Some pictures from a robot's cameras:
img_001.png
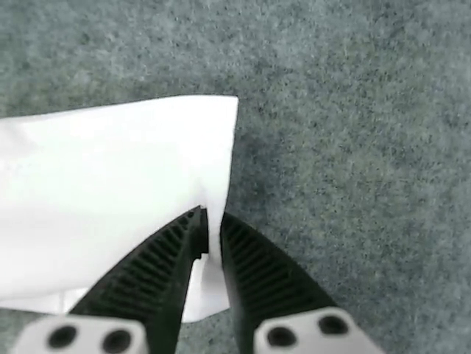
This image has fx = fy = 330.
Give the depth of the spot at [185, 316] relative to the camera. 14.2 cm
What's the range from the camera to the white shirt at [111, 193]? 12.9 cm
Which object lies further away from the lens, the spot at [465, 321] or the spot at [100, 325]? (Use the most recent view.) the spot at [465, 321]
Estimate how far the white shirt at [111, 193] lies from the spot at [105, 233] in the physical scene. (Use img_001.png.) 1.6 cm
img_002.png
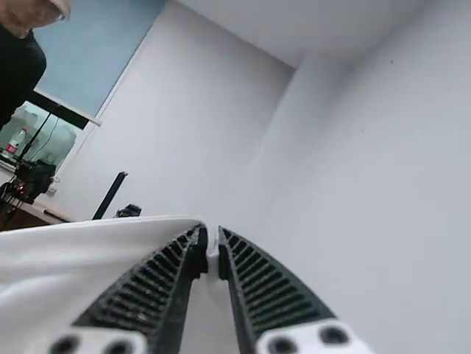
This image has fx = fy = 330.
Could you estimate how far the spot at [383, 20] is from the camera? 124.1 cm
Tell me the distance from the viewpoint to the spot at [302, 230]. 97.0 cm
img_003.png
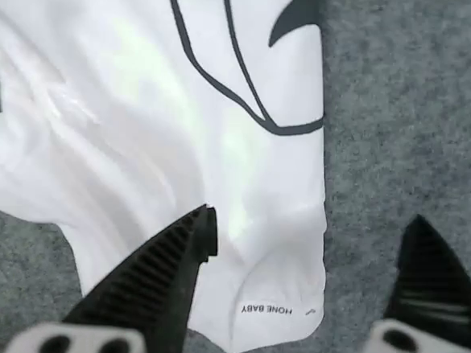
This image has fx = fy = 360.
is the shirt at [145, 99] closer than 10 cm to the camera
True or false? false
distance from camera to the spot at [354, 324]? 23.4 cm
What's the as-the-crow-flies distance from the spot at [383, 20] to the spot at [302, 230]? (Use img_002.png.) 85.5 cm
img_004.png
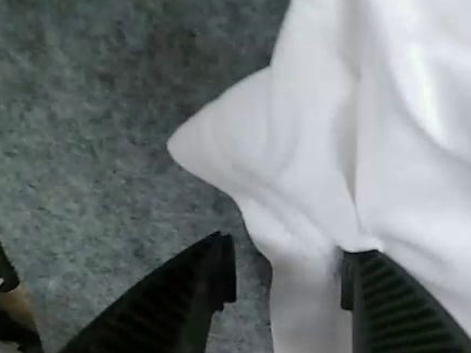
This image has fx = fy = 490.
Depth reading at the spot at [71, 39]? 11.1 cm
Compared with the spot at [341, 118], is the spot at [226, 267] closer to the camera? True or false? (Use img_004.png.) false
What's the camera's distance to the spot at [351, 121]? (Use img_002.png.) 108.5 cm
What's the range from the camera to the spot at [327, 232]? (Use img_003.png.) 20.0 cm
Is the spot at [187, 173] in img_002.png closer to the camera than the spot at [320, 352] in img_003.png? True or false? false
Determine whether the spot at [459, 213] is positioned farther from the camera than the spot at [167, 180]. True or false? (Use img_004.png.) false
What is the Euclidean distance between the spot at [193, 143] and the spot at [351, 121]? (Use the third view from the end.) 74.9 cm
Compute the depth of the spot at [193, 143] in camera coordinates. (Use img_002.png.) 157.2 cm
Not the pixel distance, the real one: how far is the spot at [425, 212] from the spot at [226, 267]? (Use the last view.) 4.9 cm
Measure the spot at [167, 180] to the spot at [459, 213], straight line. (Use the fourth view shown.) 6.9 cm
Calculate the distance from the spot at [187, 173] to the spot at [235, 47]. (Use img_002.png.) 70.4 cm
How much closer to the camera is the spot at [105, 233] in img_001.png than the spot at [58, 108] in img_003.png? 3.7 cm
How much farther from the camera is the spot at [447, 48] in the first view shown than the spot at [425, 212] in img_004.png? 5.1 cm
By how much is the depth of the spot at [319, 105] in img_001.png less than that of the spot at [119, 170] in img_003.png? 3.2 cm
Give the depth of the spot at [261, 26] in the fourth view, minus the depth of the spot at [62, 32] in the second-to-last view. -5.7 cm
